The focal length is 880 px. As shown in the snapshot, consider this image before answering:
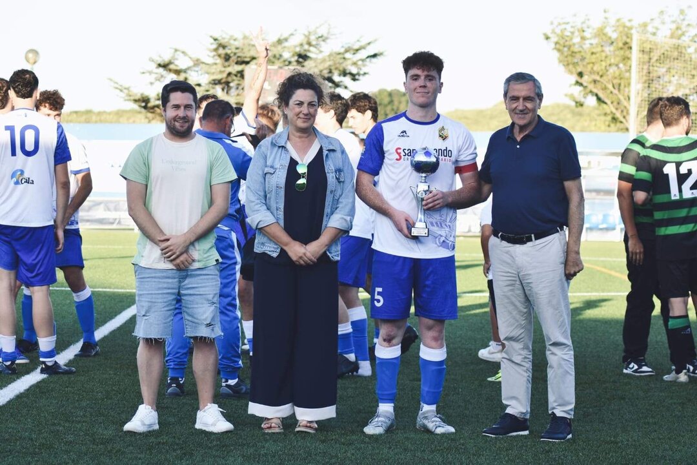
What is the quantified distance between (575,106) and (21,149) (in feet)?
130

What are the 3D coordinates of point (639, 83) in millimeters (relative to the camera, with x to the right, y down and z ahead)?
(8773, -4489, 26656)

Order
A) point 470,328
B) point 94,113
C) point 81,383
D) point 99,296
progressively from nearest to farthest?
point 81,383
point 470,328
point 99,296
point 94,113

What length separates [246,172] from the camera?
614 centimetres

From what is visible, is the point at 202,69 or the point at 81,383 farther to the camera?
the point at 202,69

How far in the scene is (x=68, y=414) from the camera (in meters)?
5.38

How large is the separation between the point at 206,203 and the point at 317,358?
1105 mm

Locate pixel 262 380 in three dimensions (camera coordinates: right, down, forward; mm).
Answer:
(-495, 854, 5117)

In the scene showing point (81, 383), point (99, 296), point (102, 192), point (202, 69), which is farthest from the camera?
point (202, 69)

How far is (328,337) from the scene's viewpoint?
512 cm

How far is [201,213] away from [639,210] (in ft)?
12.7

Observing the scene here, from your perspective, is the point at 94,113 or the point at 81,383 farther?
the point at 94,113

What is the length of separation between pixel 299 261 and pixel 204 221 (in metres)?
0.60

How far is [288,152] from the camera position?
16.7ft

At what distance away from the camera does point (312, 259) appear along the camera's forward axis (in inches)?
195

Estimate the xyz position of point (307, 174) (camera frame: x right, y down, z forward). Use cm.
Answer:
(-24, -33, 507)

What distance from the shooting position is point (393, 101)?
67.4 meters

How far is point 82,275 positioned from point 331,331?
10.6ft

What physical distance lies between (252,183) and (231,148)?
1065 millimetres

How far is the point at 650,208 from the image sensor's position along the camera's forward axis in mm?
7176

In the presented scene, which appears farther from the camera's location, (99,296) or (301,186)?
(99,296)

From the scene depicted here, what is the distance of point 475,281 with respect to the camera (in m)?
14.0

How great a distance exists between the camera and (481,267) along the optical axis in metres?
16.1
